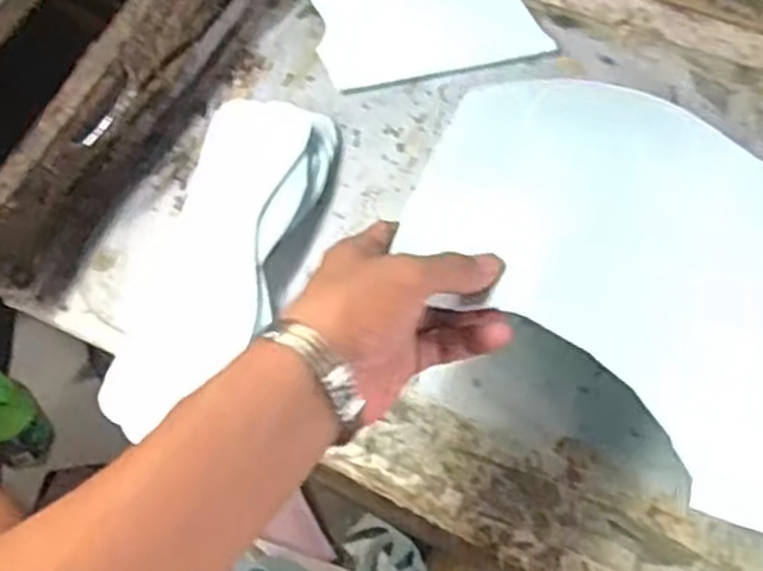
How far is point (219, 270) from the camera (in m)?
0.585
